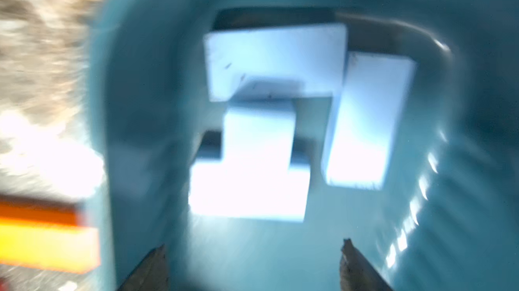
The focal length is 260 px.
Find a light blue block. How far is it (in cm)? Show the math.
Pixel: (287, 61)
Edges: (206, 68), (345, 58)
Apparent size = sqrt((345 - 206)^2 + (68 - 58)^2) = 139 px
Actual size ≈ 6.1 cm
Depth = focal length * actual size / apparent size = 260 * 6.1 / 139 = 11.4 cm
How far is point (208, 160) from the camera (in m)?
0.133
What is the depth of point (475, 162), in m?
0.123
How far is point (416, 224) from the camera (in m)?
0.151
